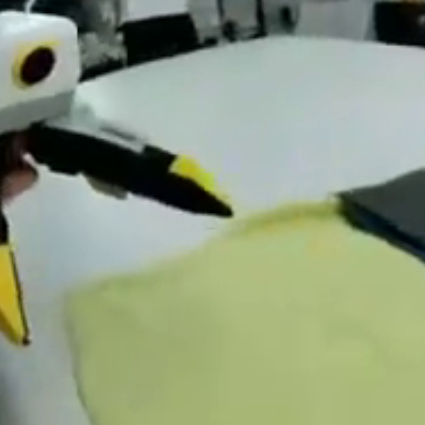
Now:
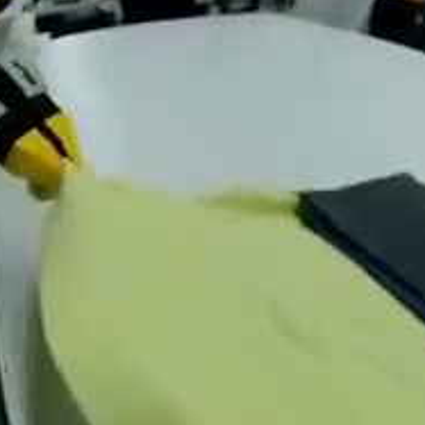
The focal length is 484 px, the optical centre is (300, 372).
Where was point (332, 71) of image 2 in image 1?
[341, 80]
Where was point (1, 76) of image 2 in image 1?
moved
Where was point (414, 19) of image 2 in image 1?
[418, 20]
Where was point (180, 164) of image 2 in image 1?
hidden
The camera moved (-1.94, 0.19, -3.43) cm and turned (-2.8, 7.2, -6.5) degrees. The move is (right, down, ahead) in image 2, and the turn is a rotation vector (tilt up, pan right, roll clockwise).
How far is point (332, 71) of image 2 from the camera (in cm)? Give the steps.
Match in image 1: (341, 80)
Lens distortion: too large to triangulate
Estimated depth ≈ 79.1 cm
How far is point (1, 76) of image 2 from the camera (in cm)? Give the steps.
Match in image 1: it moved, so can't triangulate
Estimated depth ≈ 21.9 cm
